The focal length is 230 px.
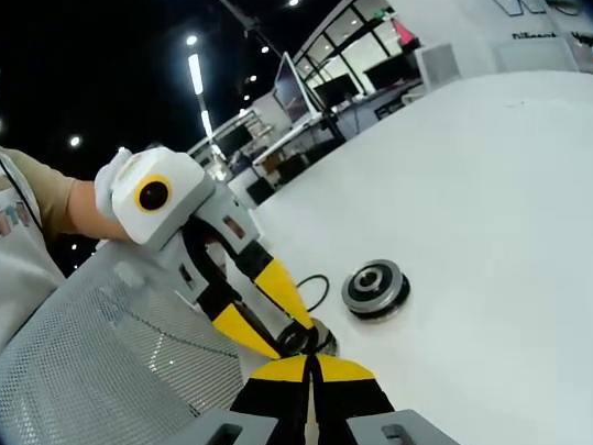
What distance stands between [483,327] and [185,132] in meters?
4.846

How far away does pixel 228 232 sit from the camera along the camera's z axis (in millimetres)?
159

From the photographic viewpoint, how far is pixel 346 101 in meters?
2.297

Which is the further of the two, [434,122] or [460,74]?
[460,74]

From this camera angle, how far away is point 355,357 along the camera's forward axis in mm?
120

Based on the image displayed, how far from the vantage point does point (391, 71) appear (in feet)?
7.642

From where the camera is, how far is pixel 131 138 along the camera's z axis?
2.836 meters

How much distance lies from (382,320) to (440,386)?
0.200 feet

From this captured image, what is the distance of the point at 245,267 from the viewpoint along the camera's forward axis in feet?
0.492

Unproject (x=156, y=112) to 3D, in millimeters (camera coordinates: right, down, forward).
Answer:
(-2133, -1699, 2796)

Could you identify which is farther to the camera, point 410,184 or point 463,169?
point 410,184

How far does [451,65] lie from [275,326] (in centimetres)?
190.5

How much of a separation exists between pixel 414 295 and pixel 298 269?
0.133 metres

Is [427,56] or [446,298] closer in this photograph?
[446,298]

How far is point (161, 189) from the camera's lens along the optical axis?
0.389 ft

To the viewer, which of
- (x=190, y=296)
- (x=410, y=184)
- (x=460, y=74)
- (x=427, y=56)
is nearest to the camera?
(x=190, y=296)

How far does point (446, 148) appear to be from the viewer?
0.270m

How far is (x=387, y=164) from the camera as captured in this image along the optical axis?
343 mm

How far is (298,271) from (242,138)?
342.3 cm

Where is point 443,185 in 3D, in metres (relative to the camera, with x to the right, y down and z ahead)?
(0.154, -0.042, 0.208)

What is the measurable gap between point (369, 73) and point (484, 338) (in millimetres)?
3537

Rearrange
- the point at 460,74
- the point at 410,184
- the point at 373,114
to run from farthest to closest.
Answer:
1. the point at 373,114
2. the point at 460,74
3. the point at 410,184

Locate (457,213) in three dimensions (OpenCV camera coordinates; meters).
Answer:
(0.136, -0.010, 0.165)
